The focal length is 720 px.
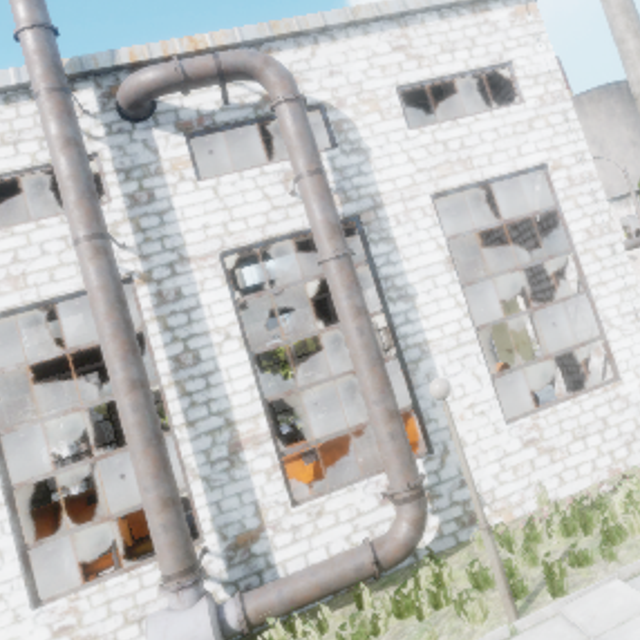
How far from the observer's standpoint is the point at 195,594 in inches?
517

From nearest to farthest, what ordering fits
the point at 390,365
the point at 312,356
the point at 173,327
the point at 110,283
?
the point at 110,283 → the point at 173,327 → the point at 390,365 → the point at 312,356

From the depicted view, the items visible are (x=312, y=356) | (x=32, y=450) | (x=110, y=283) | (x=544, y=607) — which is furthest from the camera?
(x=312, y=356)

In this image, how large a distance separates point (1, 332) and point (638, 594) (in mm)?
26465

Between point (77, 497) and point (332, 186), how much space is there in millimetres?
17907

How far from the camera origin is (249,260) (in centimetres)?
3318

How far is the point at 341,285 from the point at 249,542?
5.04m

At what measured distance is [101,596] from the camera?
14216 mm

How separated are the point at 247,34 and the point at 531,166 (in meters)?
6.72

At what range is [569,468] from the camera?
14823 mm

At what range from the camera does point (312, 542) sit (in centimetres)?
1445

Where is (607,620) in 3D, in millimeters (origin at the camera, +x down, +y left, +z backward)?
(3765, -3655, -9028)

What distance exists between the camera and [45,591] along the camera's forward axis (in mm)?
17664

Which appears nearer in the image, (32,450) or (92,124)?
(92,124)

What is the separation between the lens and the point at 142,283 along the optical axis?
1464 centimetres

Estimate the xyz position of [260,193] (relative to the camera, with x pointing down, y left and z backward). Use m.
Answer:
(-2.63, 1.12, -14.89)

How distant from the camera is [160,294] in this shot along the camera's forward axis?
1464cm

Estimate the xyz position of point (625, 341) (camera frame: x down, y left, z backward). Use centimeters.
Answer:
(49, -678, -1510)

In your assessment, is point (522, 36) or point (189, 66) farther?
point (522, 36)

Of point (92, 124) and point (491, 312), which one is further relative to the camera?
point (491, 312)

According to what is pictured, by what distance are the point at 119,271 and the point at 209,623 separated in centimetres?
639

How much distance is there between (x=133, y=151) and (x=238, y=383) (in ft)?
16.5

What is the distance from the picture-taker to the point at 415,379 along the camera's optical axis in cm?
1479
